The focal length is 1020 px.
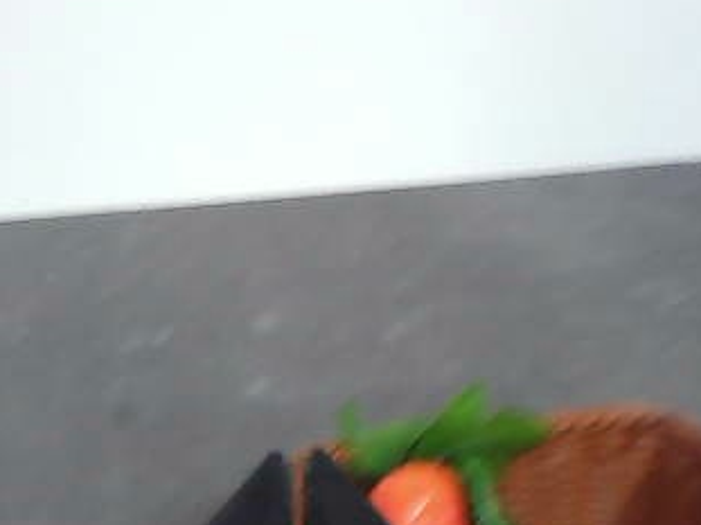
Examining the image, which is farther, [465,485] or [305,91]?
[305,91]

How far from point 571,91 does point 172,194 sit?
1.141 feet

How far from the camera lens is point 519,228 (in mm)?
793

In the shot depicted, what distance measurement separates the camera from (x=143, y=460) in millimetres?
532

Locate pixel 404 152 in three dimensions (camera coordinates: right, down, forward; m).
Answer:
(0.046, -0.093, 0.861)

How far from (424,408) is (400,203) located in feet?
0.95

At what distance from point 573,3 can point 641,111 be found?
0.13m

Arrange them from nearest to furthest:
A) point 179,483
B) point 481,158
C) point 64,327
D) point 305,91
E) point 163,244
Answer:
point 179,483
point 64,327
point 163,244
point 305,91
point 481,158

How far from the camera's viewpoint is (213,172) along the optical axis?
82.5cm

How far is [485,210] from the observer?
824 mm

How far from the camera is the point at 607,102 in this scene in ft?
2.92

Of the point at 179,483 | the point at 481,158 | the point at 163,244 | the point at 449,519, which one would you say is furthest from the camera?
the point at 481,158

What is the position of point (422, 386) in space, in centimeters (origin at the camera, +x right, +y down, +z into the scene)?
(4.2, 7.2, 59.9)

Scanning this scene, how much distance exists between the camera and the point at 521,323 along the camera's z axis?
667 millimetres

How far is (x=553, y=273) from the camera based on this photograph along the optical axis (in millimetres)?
726

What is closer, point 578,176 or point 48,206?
point 48,206

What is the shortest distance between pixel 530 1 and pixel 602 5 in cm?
6.4

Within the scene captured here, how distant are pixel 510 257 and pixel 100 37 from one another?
34.4cm

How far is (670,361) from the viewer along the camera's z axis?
0.63m

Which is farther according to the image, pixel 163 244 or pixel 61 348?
pixel 163 244

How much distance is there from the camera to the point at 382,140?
0.85 meters

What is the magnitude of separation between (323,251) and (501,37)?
0.24 m

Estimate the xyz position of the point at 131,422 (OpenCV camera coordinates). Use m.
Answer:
(-0.120, 0.088, 0.560)
